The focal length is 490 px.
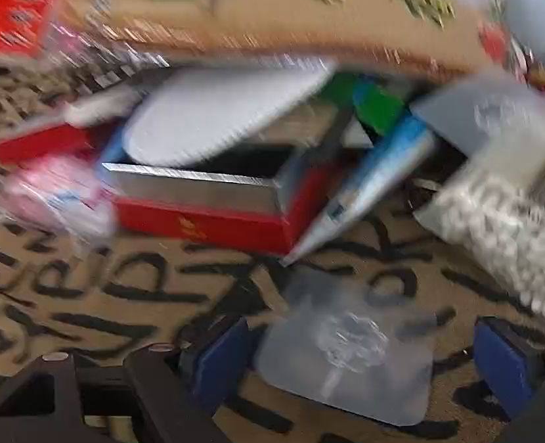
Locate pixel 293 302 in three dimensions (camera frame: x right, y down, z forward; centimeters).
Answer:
(0.8, 3.2, 19.2)

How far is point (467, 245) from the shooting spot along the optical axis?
0.551 feet

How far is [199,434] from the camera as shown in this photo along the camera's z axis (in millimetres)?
68

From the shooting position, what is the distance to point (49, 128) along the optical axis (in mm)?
267

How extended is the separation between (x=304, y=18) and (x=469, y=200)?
100 millimetres

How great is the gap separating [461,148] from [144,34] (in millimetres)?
131

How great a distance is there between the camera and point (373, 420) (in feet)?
0.47

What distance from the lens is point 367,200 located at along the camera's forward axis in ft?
0.59

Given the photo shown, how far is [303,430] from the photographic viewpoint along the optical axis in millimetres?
147

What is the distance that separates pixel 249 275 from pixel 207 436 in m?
0.14

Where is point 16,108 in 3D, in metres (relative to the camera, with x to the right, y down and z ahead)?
(-0.261, -0.108, 0.433)

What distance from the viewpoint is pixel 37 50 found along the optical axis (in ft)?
0.56

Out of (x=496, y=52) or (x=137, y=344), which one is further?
(x=496, y=52)

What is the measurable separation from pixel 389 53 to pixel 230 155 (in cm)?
8.2

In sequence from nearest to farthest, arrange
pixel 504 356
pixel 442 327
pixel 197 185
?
pixel 504 356, pixel 442 327, pixel 197 185

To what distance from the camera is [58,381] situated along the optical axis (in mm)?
82

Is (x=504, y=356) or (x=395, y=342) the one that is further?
(x=395, y=342)
